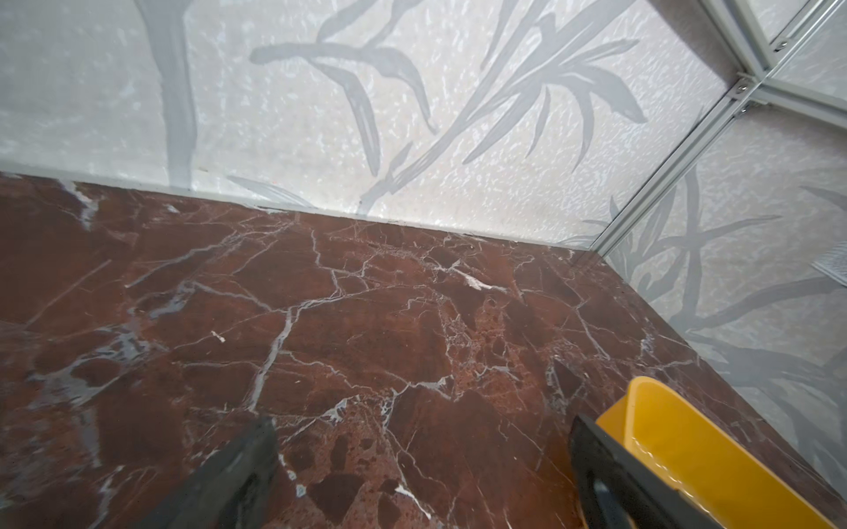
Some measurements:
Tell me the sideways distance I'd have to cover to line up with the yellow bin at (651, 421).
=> Just about 22.7 centimetres to the right.
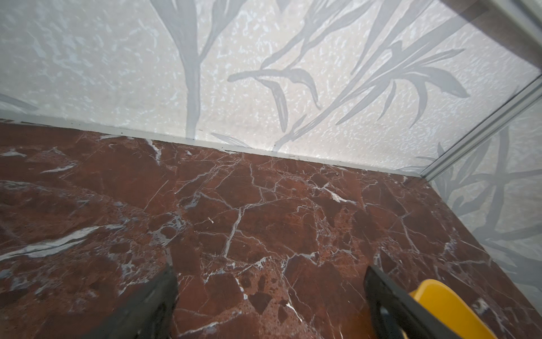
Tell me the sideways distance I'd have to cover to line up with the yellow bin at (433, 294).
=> Just about 25.6 centimetres to the right.
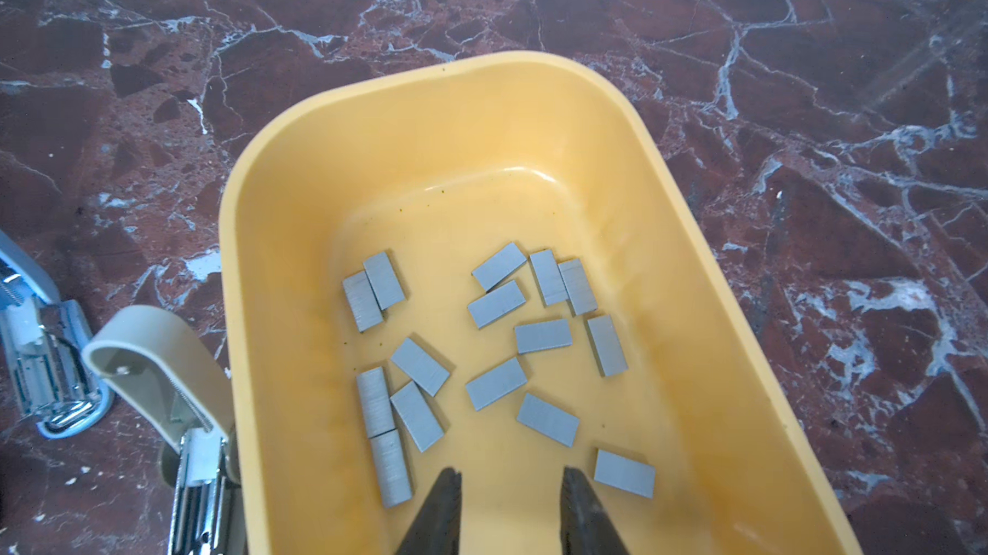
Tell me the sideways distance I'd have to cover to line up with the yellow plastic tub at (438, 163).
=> Just about 3.3 centimetres to the left.
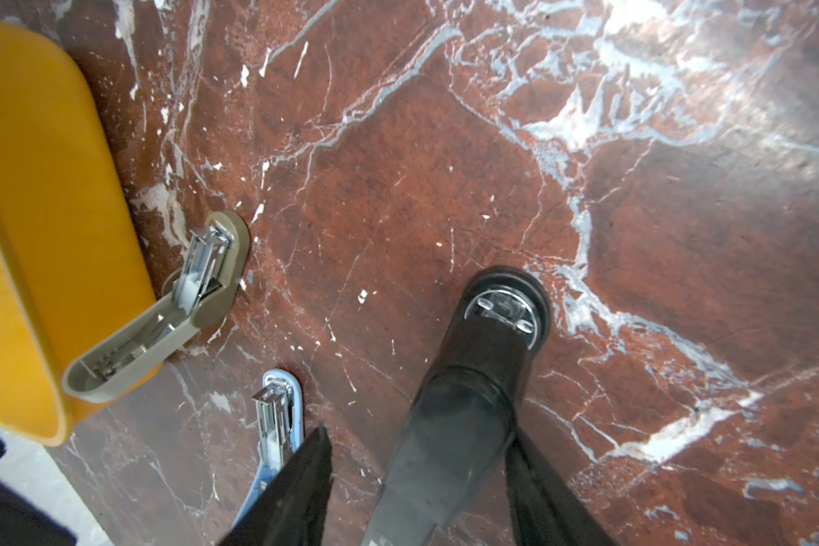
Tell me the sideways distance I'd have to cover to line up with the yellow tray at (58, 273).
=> Just about 19.9 centimetres to the left.
